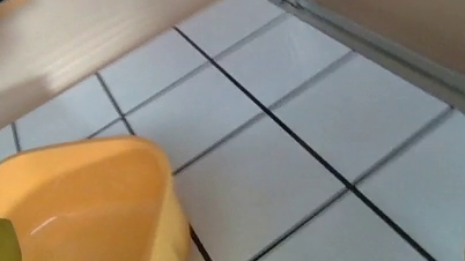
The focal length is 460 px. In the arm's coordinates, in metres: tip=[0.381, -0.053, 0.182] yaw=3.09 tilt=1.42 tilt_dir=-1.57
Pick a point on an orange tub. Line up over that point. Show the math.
Orange tub: pixel (68, 248)
Going straight down, the gripper lands: below the picture
Error right in the picture ≈ -0.178 m
Error up in the picture ≈ 0.132 m
Picture right, in the arm's axes = (cos(yaw), sin(yaw)) = (cos(3.09), sin(3.09)) = (-0.999, 0.052)
Picture up, in the arm's axes = (-sin(yaw), cos(yaw)) = (-0.052, -0.999)
Move = error right * picture right + error up * picture up = -0.178 * (-0.999, 0.052) + 0.132 * (-0.052, -0.999) = (0.171, -0.141) m
Target = tip + move = (0.381, -0.053) + (0.171, -0.141) = (0.552, -0.194) m
Length of the move = sqrt(0.171^2 + (-0.141)^2) = 0.222 m
Lined up to begin with (within 0.02 m)? 0.222 >= 0.02, so no
